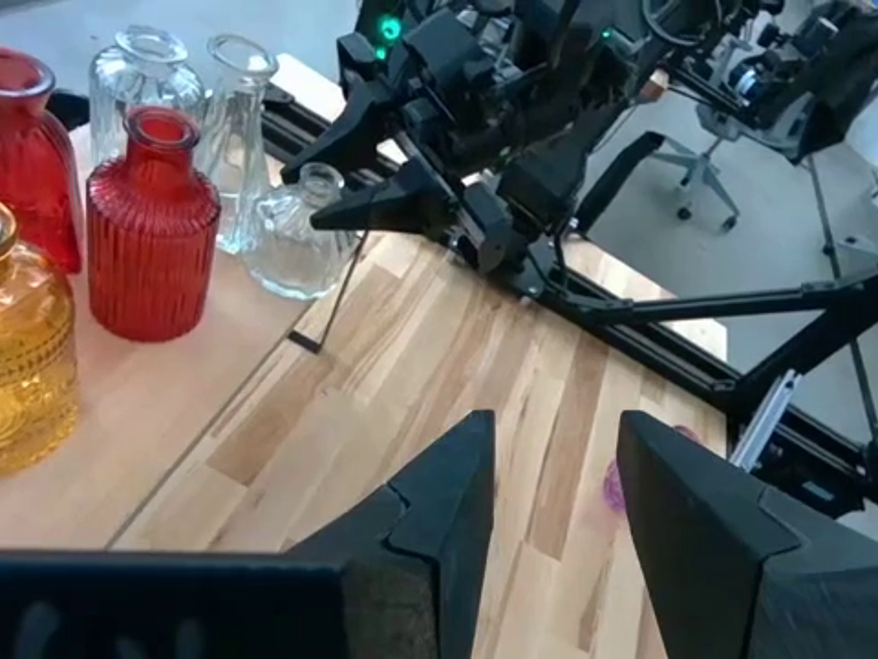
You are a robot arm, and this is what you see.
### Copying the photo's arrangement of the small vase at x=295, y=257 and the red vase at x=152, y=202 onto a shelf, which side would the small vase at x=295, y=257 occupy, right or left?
right

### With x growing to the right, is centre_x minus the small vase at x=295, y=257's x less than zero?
no

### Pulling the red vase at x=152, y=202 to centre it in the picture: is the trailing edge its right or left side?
left

